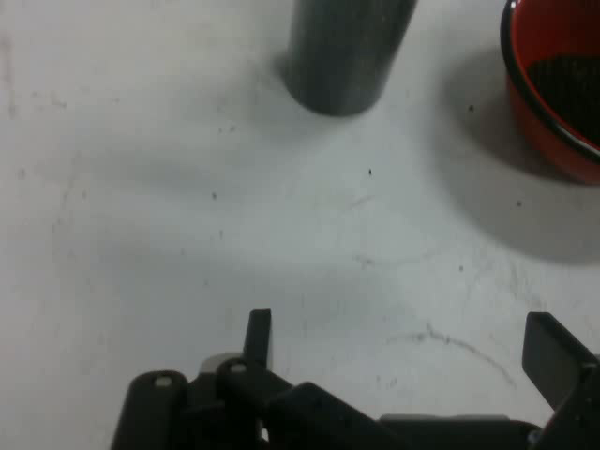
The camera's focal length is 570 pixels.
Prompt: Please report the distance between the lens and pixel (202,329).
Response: Approximately 280 millimeters.

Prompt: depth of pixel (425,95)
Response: About 359 millimeters.

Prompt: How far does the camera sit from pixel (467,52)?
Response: Estimated at 378 millimeters.

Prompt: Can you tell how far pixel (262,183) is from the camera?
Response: Roughly 318 millimeters.

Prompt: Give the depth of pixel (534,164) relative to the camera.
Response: I'd estimate 346 millimeters.

